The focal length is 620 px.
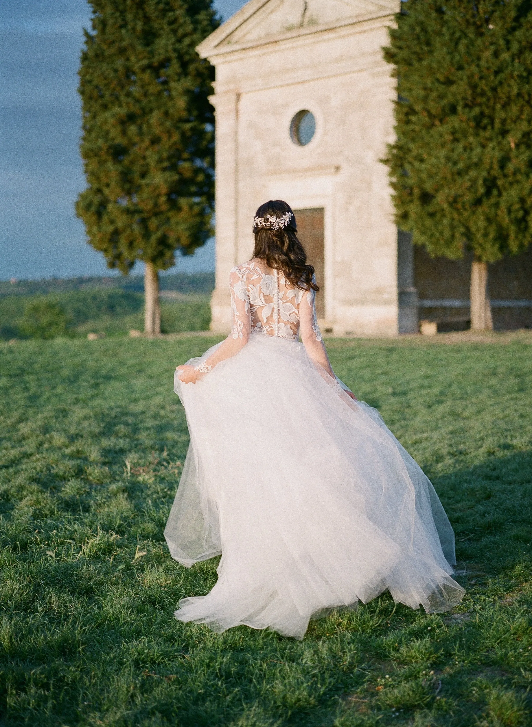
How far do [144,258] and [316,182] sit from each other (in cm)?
600

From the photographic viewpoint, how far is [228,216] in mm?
19562

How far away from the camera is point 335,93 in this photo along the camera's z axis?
58.2 ft

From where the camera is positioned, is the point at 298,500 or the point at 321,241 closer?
the point at 298,500

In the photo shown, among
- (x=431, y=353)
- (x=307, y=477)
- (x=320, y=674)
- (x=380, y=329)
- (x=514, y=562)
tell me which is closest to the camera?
(x=320, y=674)

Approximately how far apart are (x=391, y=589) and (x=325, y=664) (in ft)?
2.29

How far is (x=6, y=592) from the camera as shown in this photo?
350 centimetres

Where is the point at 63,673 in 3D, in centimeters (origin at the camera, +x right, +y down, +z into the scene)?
(-90, 137, 277)

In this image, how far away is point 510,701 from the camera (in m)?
2.47

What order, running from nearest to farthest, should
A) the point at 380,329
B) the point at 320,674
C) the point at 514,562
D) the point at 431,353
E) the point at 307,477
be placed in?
the point at 320,674 < the point at 307,477 < the point at 514,562 < the point at 431,353 < the point at 380,329

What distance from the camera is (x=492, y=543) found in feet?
13.8

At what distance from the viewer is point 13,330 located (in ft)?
197

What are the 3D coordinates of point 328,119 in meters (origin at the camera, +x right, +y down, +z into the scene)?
(1.81, -7.03, 17.97)

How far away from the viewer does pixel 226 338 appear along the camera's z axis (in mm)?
3555

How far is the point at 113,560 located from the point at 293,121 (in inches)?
671

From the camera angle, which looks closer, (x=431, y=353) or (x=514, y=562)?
(x=514, y=562)

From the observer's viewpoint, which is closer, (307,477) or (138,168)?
(307,477)

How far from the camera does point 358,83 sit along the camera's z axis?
17.3m

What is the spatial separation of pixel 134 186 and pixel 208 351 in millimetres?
17494

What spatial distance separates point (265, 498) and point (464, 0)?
597 inches

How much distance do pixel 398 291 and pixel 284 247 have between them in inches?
550

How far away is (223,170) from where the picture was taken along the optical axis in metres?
19.5

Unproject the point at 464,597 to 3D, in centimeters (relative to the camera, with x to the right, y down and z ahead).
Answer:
(110, 130, 347)
